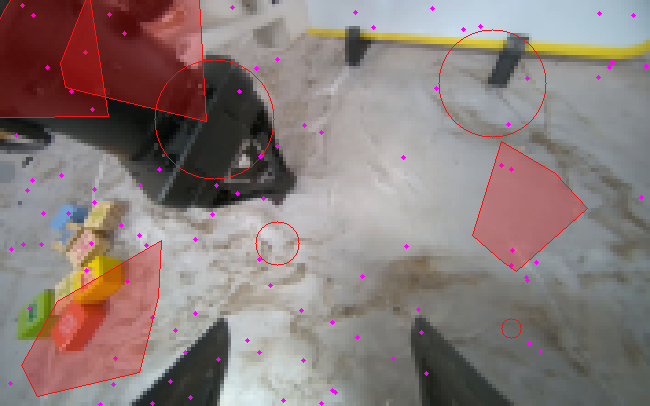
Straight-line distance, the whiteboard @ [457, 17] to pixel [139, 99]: 9.1 in.
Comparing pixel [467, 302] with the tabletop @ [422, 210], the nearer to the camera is pixel [467, 302].
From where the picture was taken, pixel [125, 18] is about 3.4 in away.
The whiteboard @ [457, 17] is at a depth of 7.3 in.
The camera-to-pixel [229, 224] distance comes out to 8.1 in.
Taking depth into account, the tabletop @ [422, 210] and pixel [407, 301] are 2.3 in apart.
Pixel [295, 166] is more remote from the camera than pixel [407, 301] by 2.8 in.
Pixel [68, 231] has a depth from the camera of 9.7 in.
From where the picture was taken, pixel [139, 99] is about 3.6 in away.
